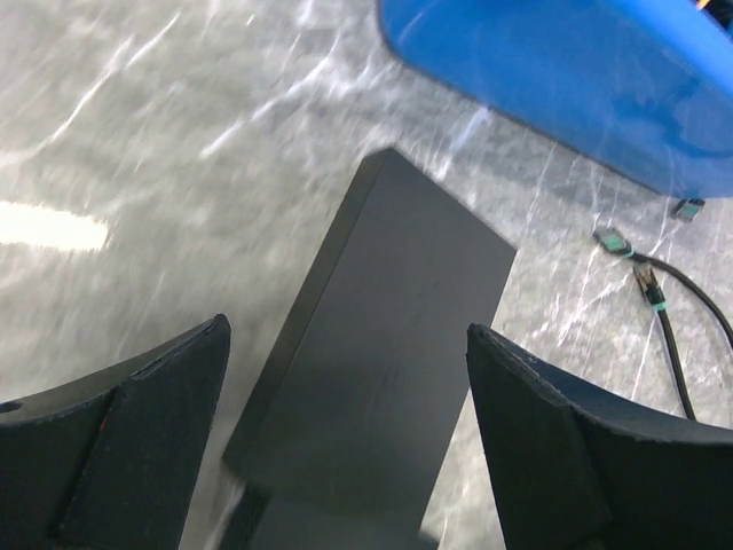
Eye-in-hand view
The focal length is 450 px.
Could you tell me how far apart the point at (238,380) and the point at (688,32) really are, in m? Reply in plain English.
The straight-line distance between the point at (238,380) and the point at (688,32) is 0.214 m.
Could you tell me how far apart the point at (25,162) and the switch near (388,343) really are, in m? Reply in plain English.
The straight-line distance between the point at (25,162) and the switch near (388,343) is 0.156 m.
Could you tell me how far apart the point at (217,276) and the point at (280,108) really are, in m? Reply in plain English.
The straight-line distance between the point at (217,276) and the point at (280,108) is 0.083 m.
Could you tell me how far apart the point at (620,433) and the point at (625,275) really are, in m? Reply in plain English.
The straight-line distance between the point at (620,433) and the point at (625,275) is 0.349 m.
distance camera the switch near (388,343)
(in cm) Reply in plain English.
The switch near (388,343) sits 20.6 cm from the camera.
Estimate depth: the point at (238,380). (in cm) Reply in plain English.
The estimated depth of the point at (238,380) from the camera is 19.5 cm.
